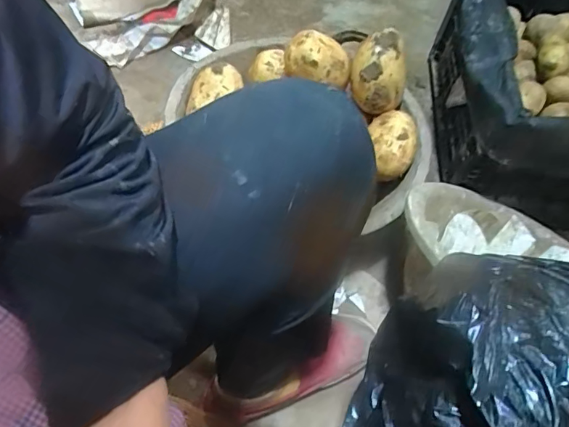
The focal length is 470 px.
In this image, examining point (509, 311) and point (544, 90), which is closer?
point (509, 311)

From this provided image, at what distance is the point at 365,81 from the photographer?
68.8cm

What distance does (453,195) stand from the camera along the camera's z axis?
0.670 meters

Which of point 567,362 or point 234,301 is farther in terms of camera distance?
point 234,301

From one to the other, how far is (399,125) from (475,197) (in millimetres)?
152

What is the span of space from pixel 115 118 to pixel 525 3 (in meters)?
0.827

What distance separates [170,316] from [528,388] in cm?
20.4

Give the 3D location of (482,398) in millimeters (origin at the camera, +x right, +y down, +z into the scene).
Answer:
(101, 95, 243)

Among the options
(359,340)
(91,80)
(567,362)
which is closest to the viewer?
(91,80)

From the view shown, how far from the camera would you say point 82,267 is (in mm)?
230

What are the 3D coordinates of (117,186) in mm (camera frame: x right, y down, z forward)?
(-87, -14, 245)

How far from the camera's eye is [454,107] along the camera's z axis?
81.3 centimetres

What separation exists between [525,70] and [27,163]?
782 mm

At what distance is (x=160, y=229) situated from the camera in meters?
0.264

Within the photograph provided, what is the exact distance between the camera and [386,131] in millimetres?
675

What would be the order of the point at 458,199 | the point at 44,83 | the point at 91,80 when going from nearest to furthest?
the point at 44,83 < the point at 91,80 < the point at 458,199

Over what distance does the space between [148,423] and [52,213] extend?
0.111 meters

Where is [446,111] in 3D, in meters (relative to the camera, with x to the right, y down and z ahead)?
(0.289, -0.181, 0.844)

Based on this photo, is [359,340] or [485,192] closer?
[359,340]

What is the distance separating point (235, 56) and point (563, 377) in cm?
68.3

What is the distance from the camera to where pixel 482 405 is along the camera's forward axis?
0.241m

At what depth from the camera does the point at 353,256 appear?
0.686 m

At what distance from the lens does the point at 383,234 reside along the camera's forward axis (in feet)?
2.092
